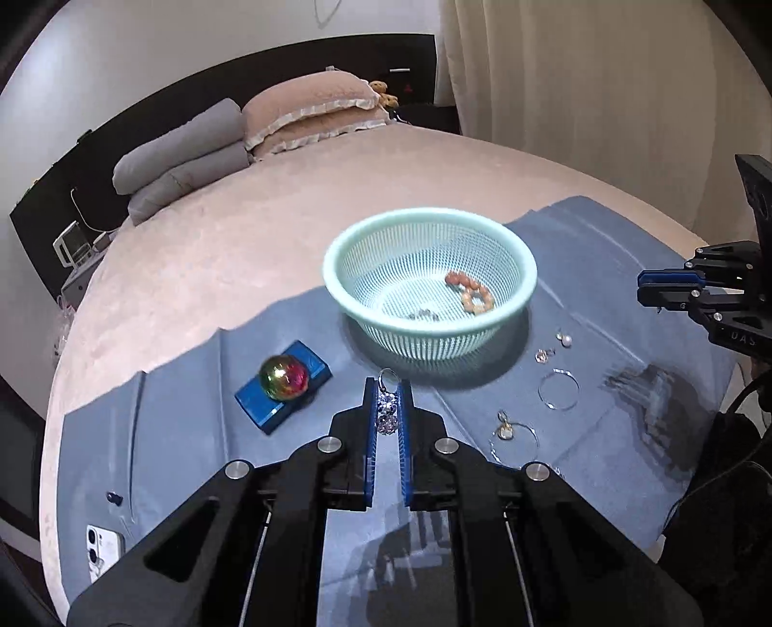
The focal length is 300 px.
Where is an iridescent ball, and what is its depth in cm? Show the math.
Location: (285, 377)
Edges: (277, 355), (291, 399)
Size in the image = sqrt((291 - 277)^2 + (399 - 355)^2) = 46 px
True size: about 4.1 cm
Depth = focal length * true size / size in the image = 300 * 4.1 / 46 = 26.7 cm
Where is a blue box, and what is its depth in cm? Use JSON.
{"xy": [266, 412], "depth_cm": 24.4}
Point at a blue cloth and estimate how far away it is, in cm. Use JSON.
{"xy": [157, 436], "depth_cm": 24.2}
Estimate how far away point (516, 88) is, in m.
1.038
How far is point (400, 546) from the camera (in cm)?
16.9
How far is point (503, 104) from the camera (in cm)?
116.0
